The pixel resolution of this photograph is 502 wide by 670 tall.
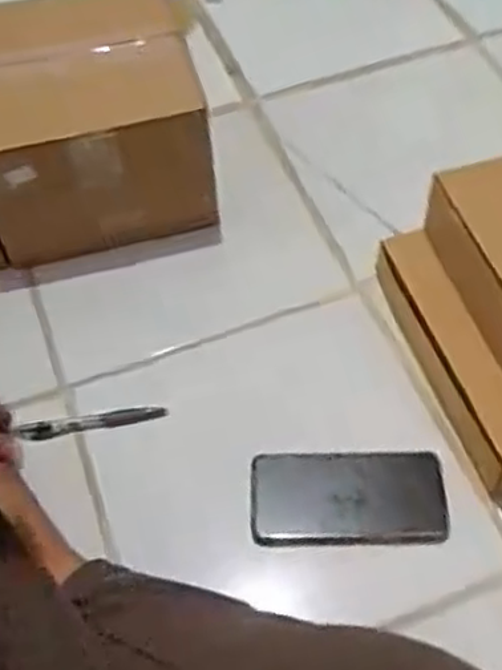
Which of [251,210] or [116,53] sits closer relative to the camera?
[116,53]

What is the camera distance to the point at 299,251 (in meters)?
0.884

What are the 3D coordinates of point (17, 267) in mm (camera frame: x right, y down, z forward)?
(-248, -72, 899)

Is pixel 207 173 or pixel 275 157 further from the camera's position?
pixel 275 157

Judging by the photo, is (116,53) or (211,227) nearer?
(116,53)

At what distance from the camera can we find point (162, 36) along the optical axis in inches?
32.73

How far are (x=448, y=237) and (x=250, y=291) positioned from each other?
0.678 feet

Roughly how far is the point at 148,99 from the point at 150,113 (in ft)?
0.064

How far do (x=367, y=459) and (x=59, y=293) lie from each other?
0.356m

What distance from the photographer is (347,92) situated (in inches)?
41.79

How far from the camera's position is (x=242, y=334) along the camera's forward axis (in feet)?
2.768

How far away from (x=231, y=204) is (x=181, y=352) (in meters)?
0.189

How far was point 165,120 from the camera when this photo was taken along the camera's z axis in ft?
2.617

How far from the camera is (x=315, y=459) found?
75.2cm

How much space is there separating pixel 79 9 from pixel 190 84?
0.522 feet

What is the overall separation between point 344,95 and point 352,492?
1.817 feet

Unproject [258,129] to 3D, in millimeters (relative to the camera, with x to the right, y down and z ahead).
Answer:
(8, -239, 970)

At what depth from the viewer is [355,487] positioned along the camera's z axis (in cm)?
73.1

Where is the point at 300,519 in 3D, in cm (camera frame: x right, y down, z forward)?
(4.1, 15.2, 71.6)

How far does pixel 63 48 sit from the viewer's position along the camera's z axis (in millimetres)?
833

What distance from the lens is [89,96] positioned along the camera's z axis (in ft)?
2.670
